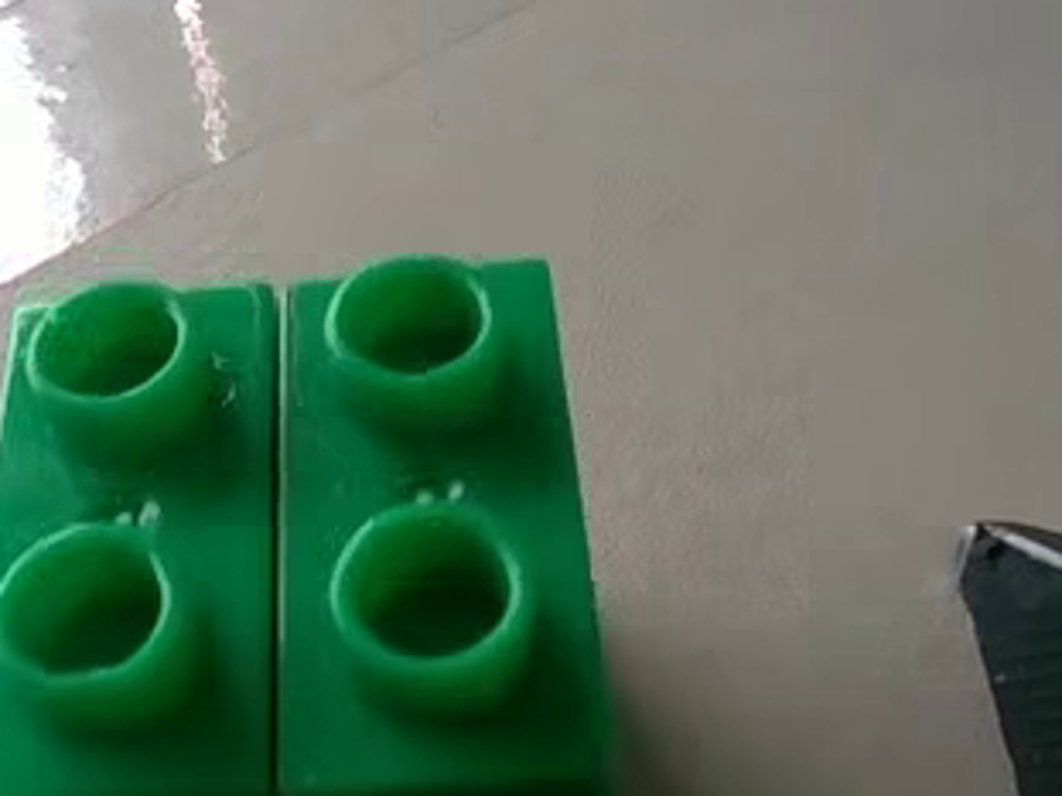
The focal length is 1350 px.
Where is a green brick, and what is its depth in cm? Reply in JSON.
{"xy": [445, 681], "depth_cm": 6.7}
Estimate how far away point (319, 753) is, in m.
0.067
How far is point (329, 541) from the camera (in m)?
0.073
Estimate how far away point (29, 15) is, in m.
0.167
